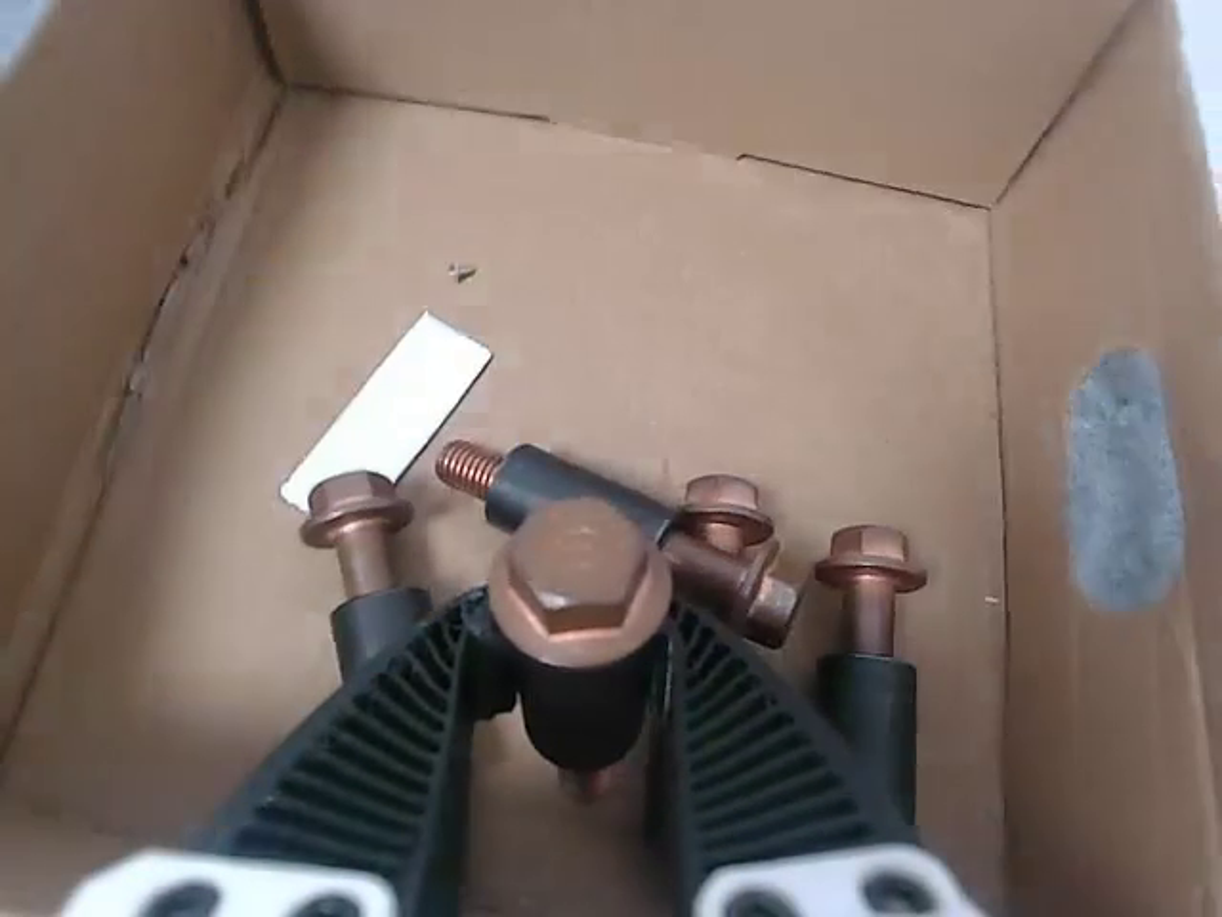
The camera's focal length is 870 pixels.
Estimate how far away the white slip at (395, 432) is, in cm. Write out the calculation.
Actual size: about 1.9 cm
Opposite edges: (353, 398), (421, 453)
Size in pixels = sqrt((421 - 353)^2 + (453 - 398)^2) = 87 px
Distance = focal length * actual size / size in pixels = 870 * 1.9 / 87 = 19.0 cm
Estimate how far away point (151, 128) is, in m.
0.157
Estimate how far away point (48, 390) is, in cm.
14.7
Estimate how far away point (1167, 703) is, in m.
0.141
